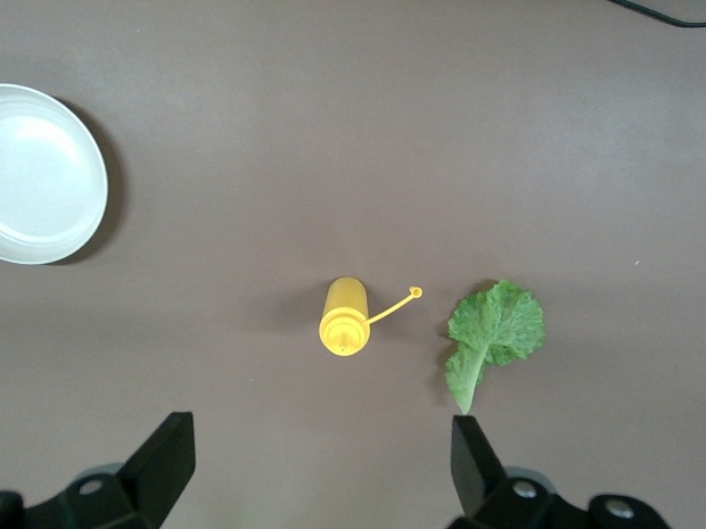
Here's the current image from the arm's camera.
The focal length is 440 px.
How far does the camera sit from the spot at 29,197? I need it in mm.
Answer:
516 millimeters
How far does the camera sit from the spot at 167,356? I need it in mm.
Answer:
566 millimeters
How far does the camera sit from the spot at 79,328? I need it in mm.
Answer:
557 millimeters
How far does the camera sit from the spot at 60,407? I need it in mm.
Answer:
580 millimeters
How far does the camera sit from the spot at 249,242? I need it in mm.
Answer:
536 millimeters
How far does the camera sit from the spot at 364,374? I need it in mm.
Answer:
573 millimeters
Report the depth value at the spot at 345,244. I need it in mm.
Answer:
537 millimeters
